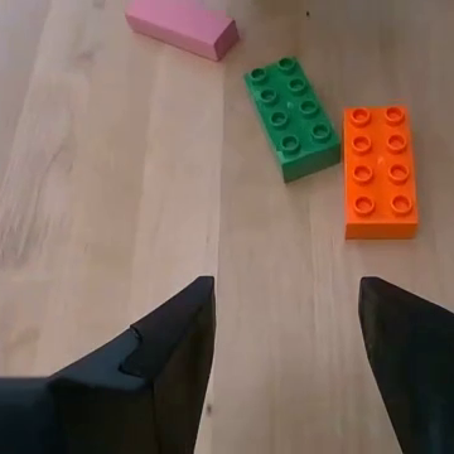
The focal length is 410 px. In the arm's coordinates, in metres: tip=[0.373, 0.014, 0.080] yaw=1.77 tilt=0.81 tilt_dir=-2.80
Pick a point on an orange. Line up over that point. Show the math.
Orange: at (380, 170)
Going straight down, the gripper lands at: (300, 353)
Gap right in the picture ≈ 0.042 m
Gap up in the picture ≈ 0.077 m
Picture right, in the arm's axes = (cos(yaw), sin(yaw)) = (cos(1.77), sin(1.77)) = (-0.198, 0.980)
Picture up, in the arm's axes = (-sin(yaw), cos(yaw)) = (-0.980, -0.198)
Move = gap right * picture right + gap up * picture up = 0.042 * (-0.198, 0.980) + 0.077 * (-0.980, -0.198) = (-0.084, 0.026) m
New position = tip + move = (0.373, 0.014) + (-0.084, 0.026) = (0.289, 0.040) m
Length of the move = sqrt((-0.084)^2 + 0.026^2) = 0.088 m
Lined up already (within 0.02 m)? 0.088 >= 0.02, so no
